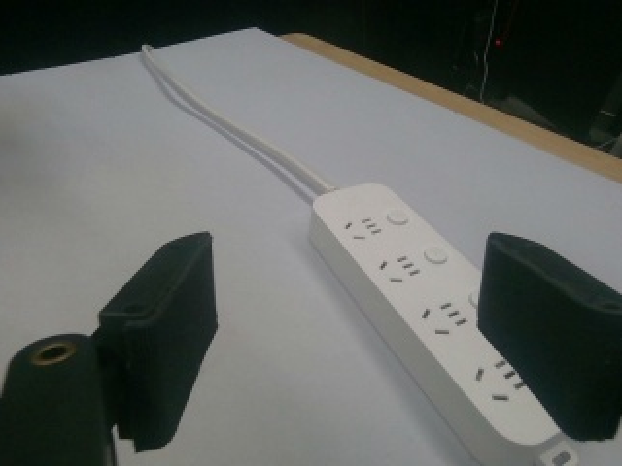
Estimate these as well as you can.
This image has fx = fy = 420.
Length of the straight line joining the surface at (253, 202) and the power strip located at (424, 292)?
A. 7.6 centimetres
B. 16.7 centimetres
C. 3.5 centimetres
B.
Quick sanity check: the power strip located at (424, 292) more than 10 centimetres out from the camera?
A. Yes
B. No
A.
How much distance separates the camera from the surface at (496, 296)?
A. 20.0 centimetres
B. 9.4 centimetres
B.
